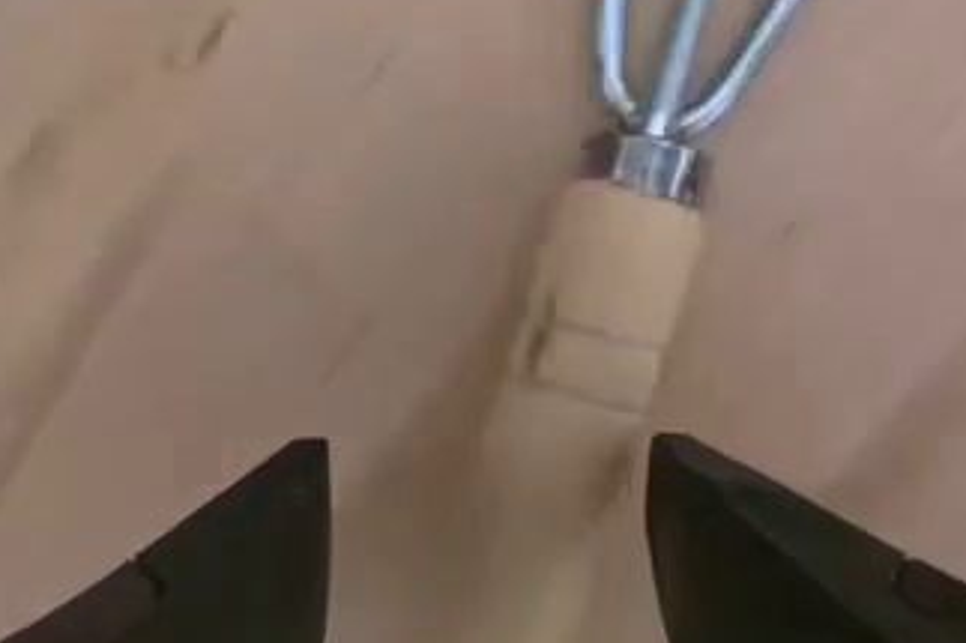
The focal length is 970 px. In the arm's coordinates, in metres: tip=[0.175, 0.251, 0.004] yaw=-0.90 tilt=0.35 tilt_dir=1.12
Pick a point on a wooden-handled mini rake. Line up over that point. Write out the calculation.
Wooden-handled mini rake: pixel (569, 414)
Spot straight below the gripper: (503, 456)
Error right in the image ≈ 0.008 m
Error up in the image ≈ 0.005 m
Image right, in the arm's axes = (cos(yaw), sin(yaw)) = (cos(-0.90), sin(-0.90)) = (0.622, -0.783)
Image up, in the arm's axes = (-sin(yaw), cos(yaw)) = (0.783, 0.622)
Move = error right × image right + error up × image up = 0.008 × (0.622, -0.783) + 0.005 × (0.783, 0.622) = (0.009, -0.003) m
Target = tip + move = (0.175, 0.251) + (0.009, -0.003) = (0.184, 0.248) m
Length of the move = √(0.009² + (-0.003)²) = 0.009 m
Lined up to begin with (within 0.02 m)? 0.009 < 0.02, so yes
